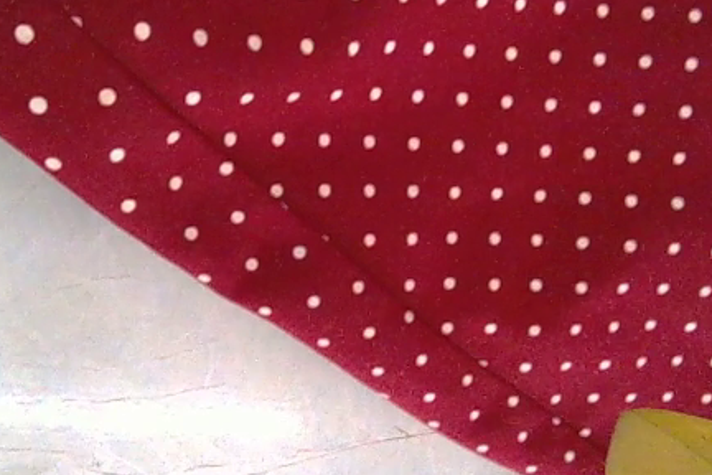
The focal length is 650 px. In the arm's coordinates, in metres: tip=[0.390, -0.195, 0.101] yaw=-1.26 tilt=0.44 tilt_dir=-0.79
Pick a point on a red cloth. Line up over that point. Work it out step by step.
Red cloth: at (447, 81)
Going straight down, the gripper lands at: (158, 266)
Error right in the image ≈ 0.071 m
Error up in the image ≈ 0.044 m
Image right, in the arm's axes = (cos(yaw), sin(yaw)) = (cos(-1.26), sin(-1.26)) = (0.306, -0.952)
Image up, in the arm's axes = (-sin(yaw), cos(yaw)) = (0.952, 0.306)
Move = error right * image right + error up * image up = 0.071 * (0.306, -0.952) + 0.044 * (0.952, 0.306) = (0.064, -0.054) m
Target = tip + move = (0.390, -0.195) + (0.064, -0.054) = (0.454, -0.249) m
Distance to move = sqrt(0.064^2 + (-0.054)^2) = 0.084 m
Lined up to begin with (within 0.02 m)? 0.084 >= 0.02, so no
